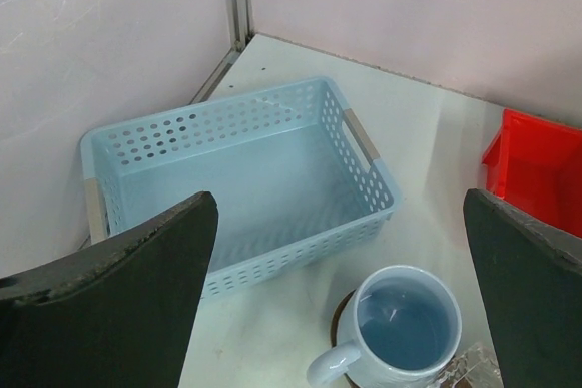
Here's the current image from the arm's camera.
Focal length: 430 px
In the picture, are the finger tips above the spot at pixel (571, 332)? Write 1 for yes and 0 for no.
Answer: 1.
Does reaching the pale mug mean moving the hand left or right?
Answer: Right.
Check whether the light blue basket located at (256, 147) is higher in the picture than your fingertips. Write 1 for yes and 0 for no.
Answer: 1.
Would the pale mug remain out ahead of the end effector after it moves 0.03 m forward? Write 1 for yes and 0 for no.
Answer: 1
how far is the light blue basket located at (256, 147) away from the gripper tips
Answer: Roughly 0.442 m.
